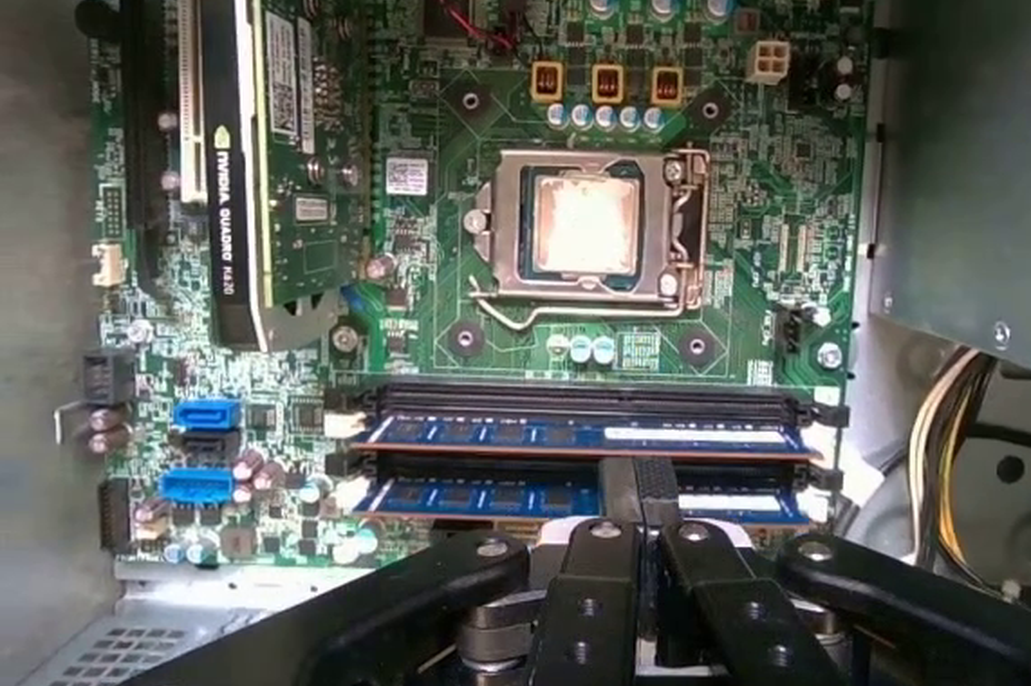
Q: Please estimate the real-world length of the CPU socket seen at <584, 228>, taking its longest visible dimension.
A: The estimated length of the CPU socket seen at <584, 228> is 7.4 centimetres.
